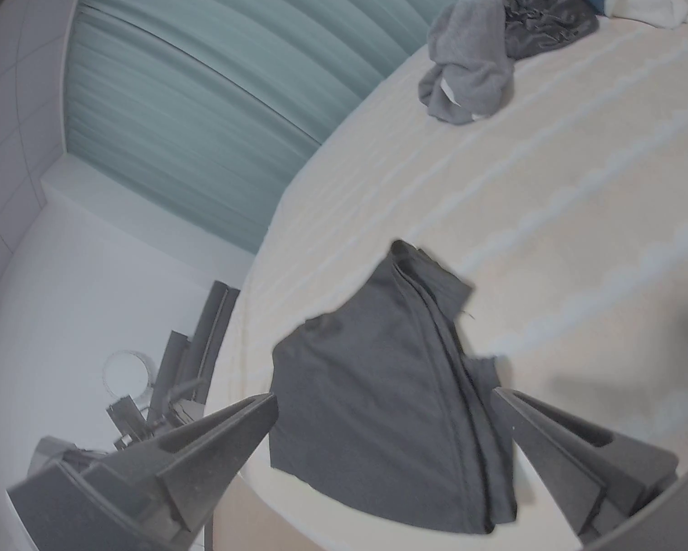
**depth check: the spot at column 333, row 257 beyond the spot at column 441, row 196?**
Yes.

**what is distance between the spot at column 333, row 257 and the spot at column 569, row 236
A rough figure will do. Use a full sentence.**
The distance from the spot at column 333, row 257 to the spot at column 569, row 236 is 33 cm.

**The spot at column 417, row 402: more than 30 cm from the lens or not?**
No.

